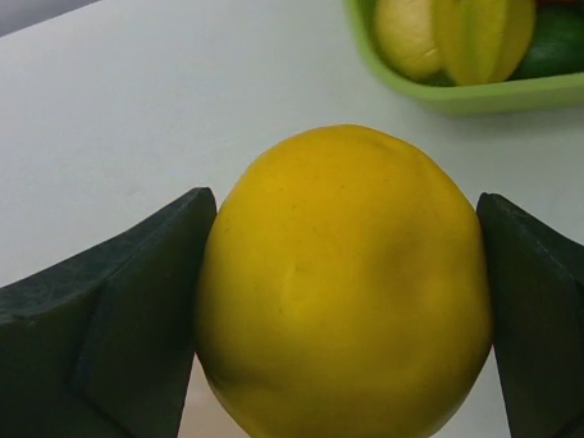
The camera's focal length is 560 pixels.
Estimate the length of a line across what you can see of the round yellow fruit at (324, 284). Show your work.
Physical size ~ 6.3 cm
Endpoints: (199, 284), (487, 284)
Size in pixels = 487 - 199 = 288 px
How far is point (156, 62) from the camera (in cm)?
48.9
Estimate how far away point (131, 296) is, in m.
0.09
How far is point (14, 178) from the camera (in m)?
0.47
